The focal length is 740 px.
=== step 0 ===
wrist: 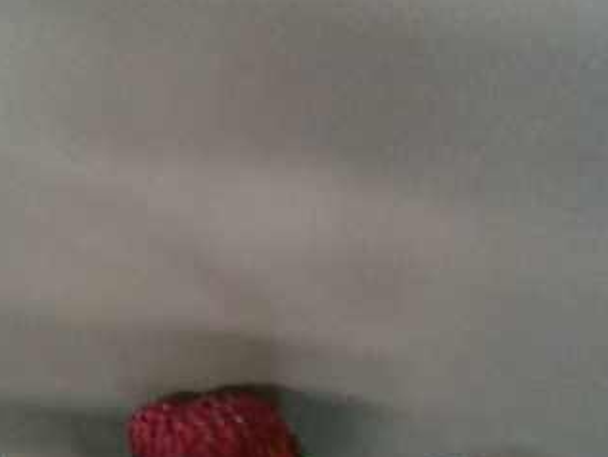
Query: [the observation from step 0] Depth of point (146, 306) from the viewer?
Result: 15.0 cm.
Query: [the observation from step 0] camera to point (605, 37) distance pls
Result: 13.4 cm.
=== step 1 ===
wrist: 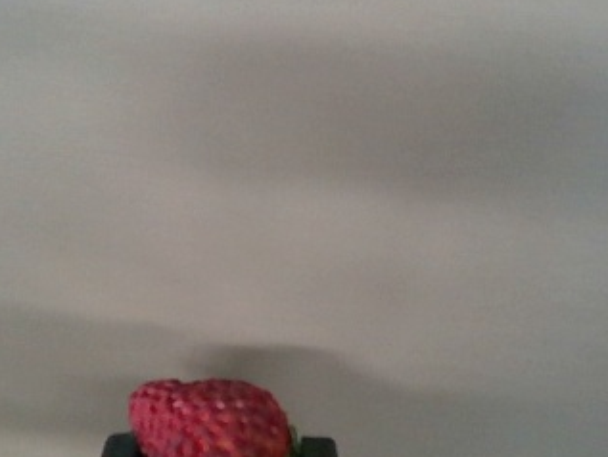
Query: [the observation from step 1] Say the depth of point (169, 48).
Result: 15.3 cm.
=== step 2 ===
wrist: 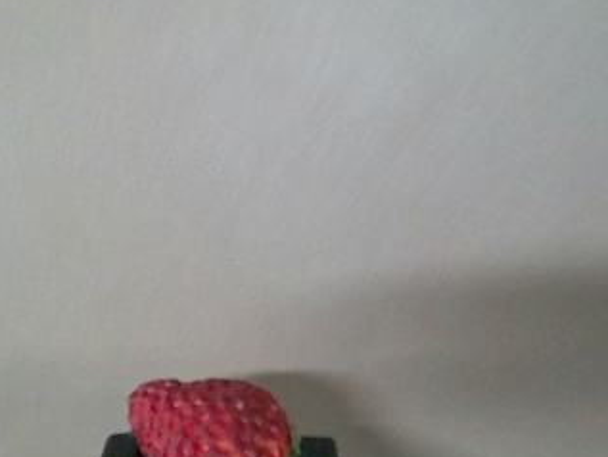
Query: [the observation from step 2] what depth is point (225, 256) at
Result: 18.1 cm.
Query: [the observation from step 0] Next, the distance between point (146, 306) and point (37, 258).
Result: 2.4 cm.
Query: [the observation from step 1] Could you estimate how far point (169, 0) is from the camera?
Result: 14.9 cm.
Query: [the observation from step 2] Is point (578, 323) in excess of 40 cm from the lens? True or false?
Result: False.
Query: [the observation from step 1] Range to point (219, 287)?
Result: 17.0 cm.
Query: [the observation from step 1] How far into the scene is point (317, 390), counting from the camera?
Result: 17.9 cm.
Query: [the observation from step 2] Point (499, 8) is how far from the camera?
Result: 16.1 cm.
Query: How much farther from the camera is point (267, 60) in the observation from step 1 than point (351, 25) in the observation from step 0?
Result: 2.3 cm.
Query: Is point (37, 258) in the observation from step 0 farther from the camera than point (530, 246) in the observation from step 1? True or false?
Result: False.
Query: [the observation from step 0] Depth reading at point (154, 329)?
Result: 15.2 cm.
